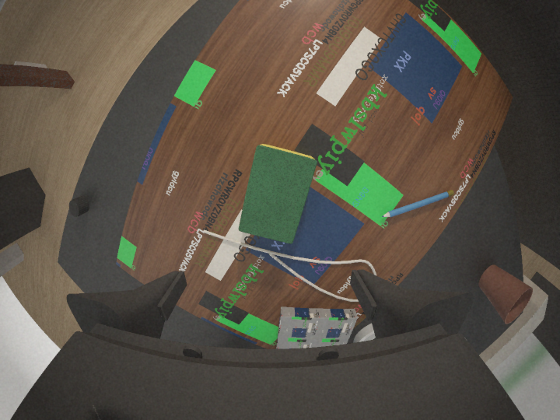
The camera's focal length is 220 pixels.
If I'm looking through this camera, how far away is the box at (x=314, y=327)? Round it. 0.30 meters
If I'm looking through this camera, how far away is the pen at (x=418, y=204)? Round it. 0.25 meters
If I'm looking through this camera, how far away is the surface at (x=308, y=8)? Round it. 0.19 meters
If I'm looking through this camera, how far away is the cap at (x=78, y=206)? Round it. 0.25 meters
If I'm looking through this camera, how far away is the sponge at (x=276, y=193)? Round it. 0.22 meters
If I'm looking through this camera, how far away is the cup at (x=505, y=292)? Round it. 0.23 meters
